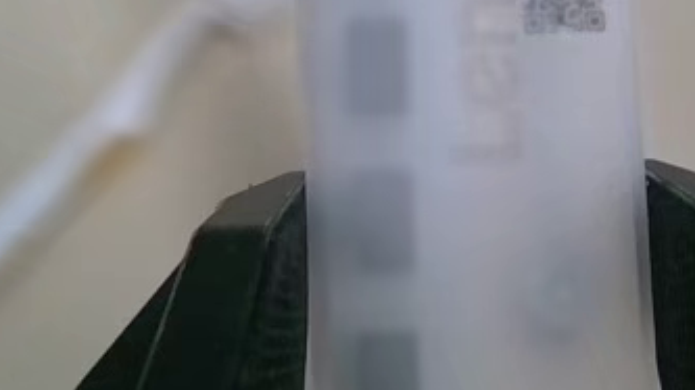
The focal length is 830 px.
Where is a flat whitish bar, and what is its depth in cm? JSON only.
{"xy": [470, 42], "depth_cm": 9.2}
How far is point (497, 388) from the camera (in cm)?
8.9
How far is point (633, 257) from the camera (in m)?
0.090
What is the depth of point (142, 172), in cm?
20.0
